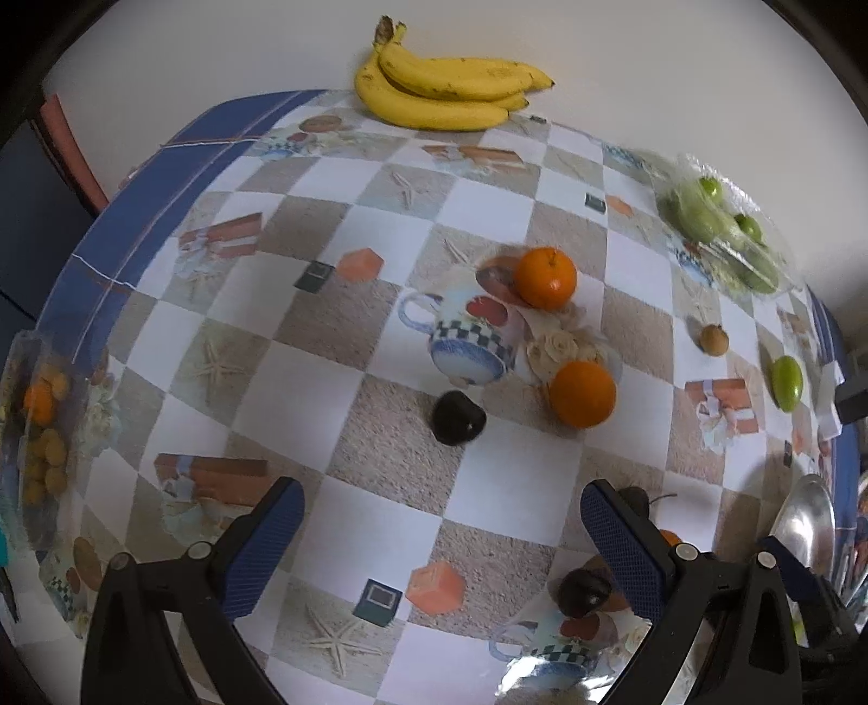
**Question:** Let's figure out how wide the dark fruit seen at 457,419 is. In meters, please. Reply in plain English.
**Answer:** Probably around 0.028 m.

**Question:** Which one is closer to the lens, the patterned tablecloth seen at 489,217 or the dark fruit seen at 457,419, in this image? Reply in plain English.
**Answer:** The nearer one is the dark fruit.

